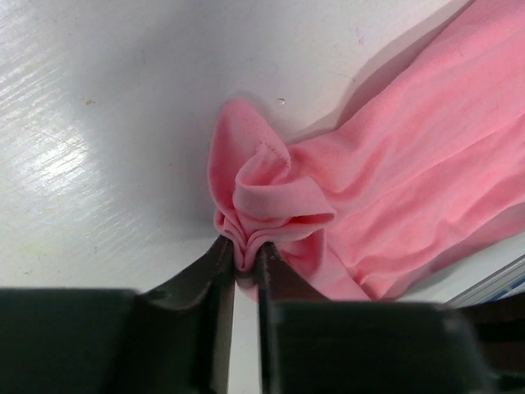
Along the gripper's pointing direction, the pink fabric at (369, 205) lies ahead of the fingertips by 0.024 m.
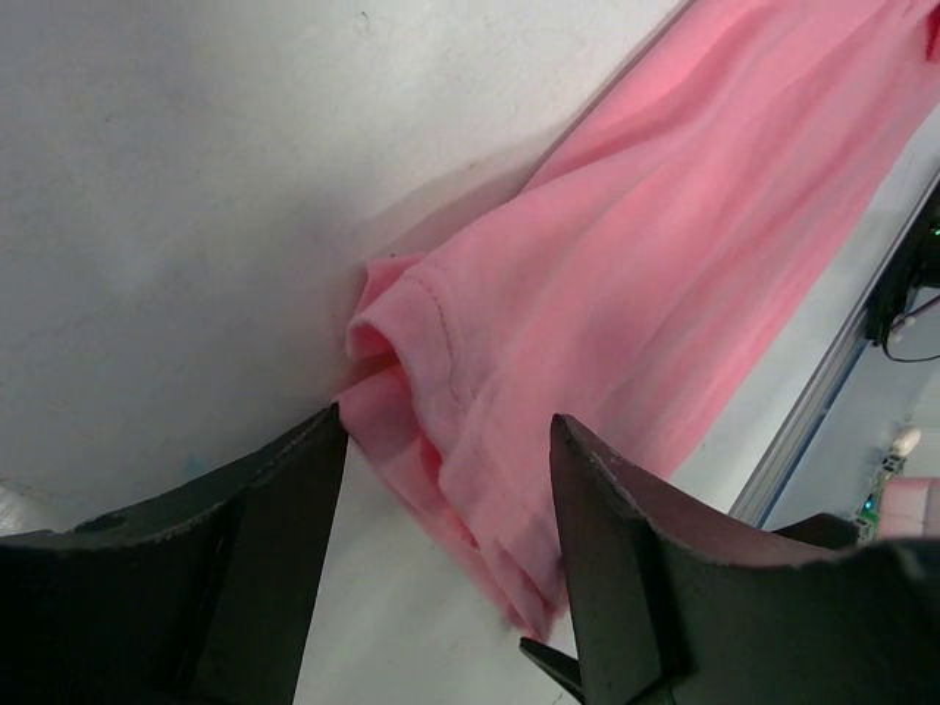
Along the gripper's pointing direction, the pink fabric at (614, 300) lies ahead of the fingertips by 0.071 m.
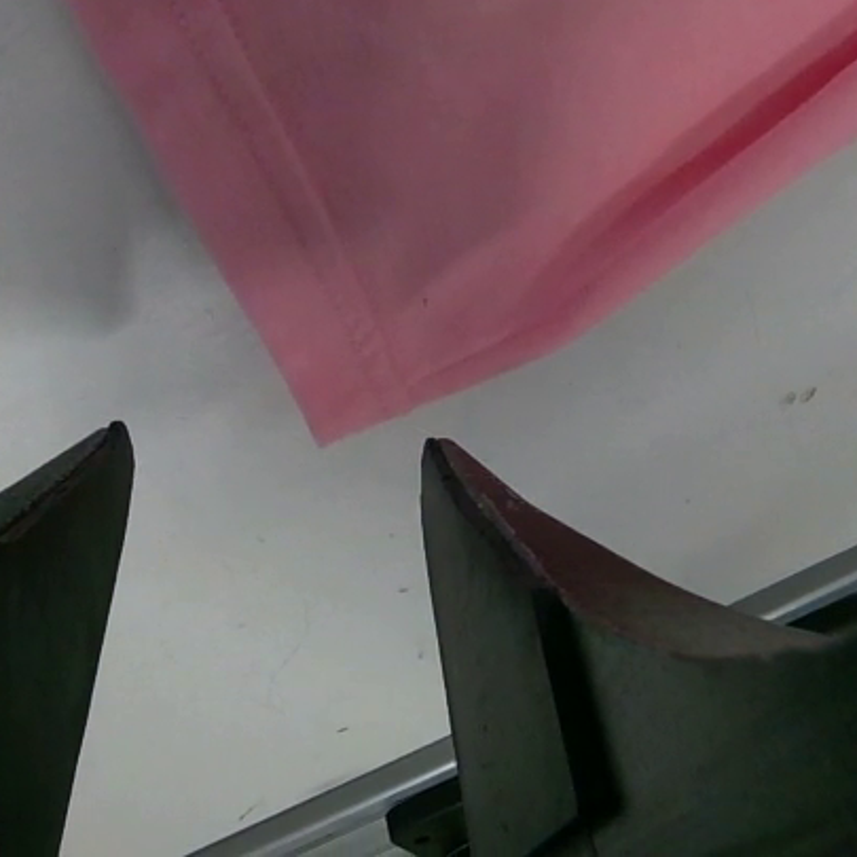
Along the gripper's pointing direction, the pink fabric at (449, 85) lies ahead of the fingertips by 0.050 m.
